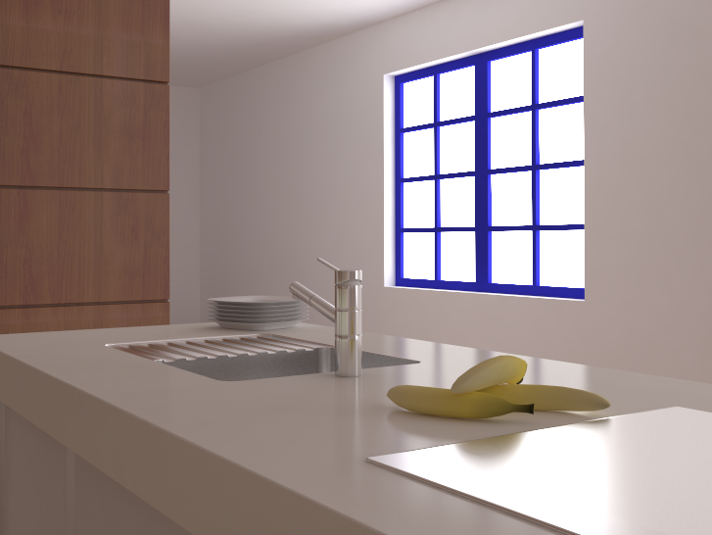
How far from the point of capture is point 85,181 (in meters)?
2.99

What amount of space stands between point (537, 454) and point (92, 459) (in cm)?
66

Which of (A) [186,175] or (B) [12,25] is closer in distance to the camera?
(B) [12,25]

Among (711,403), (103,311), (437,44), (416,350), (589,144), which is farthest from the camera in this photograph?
(437,44)

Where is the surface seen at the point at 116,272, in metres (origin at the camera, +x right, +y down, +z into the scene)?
(-0.85, 0.02, 3.07)

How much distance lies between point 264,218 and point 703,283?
408 cm

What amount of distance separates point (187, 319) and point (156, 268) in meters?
5.23

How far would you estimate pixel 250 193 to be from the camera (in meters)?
7.46

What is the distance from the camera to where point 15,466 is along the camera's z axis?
71.3 inches

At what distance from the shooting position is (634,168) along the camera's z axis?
4.19m

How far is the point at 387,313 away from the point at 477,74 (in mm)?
1679

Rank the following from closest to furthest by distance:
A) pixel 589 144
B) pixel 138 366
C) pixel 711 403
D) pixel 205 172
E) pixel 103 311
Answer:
pixel 711 403, pixel 138 366, pixel 103 311, pixel 589 144, pixel 205 172

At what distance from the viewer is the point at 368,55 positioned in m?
5.97

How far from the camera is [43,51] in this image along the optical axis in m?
2.90

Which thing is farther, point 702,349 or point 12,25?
point 702,349

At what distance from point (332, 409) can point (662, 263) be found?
3.29 meters

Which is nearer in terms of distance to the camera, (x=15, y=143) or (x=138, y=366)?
(x=138, y=366)

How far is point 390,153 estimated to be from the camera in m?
5.88

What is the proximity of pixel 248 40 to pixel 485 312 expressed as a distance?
2.77 m

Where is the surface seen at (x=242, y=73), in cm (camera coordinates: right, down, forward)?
(-100, -170, 754)

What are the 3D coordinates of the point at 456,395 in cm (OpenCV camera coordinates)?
(12, 16, 107)

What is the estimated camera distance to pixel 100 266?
303 centimetres

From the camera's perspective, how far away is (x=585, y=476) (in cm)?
80
